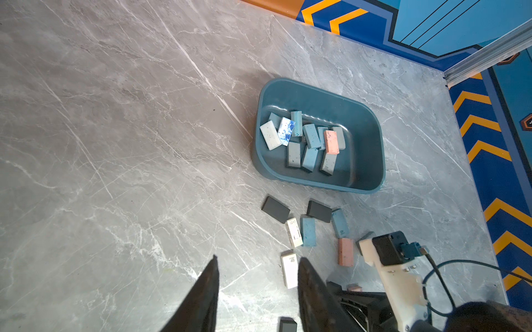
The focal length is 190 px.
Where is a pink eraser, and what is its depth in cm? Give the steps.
Location: (329, 134)
Endpoints: (329, 130), (332, 154)
Size in pixels = sqrt((332 - 329)^2 + (154 - 130)^2) = 24 px
True size ≈ 4.6 cm
Distance = focal length * true size / size in pixels = 190 * 4.6 / 24 = 36.4 cm
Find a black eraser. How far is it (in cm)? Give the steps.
Location: (274, 208)
Endpoints: (264, 202), (287, 217)
Size in pixels = sqrt((287 - 264)^2 + (217 - 202)^2) = 27 px
True size ≈ 4.6 cm
Distance = focal length * true size / size in pixels = 190 * 4.6 / 27 = 32.4 cm
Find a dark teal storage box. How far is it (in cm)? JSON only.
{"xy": [329, 109], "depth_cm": 37.0}
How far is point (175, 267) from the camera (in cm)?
25.8
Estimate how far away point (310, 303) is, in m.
0.07
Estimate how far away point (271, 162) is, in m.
0.34
